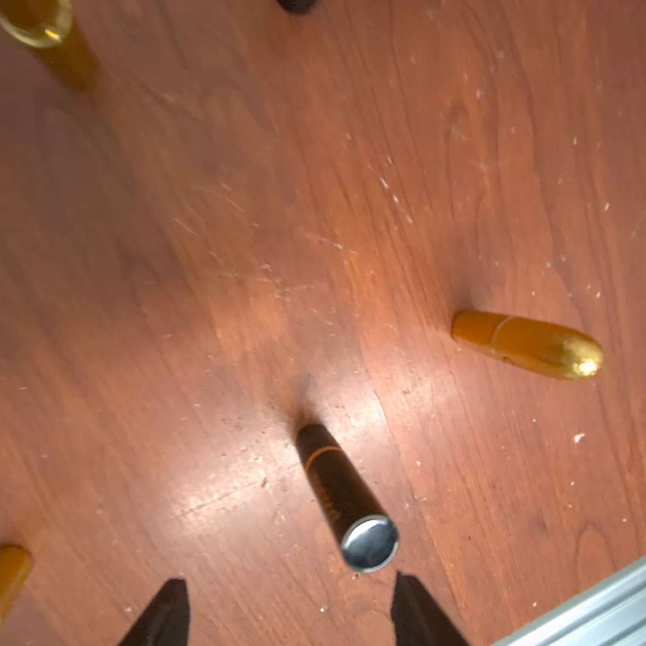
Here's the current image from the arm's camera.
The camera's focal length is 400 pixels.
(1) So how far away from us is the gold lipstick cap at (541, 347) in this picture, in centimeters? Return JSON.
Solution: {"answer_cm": 15.4}
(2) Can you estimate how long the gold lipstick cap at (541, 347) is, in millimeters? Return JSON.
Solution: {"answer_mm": 68}
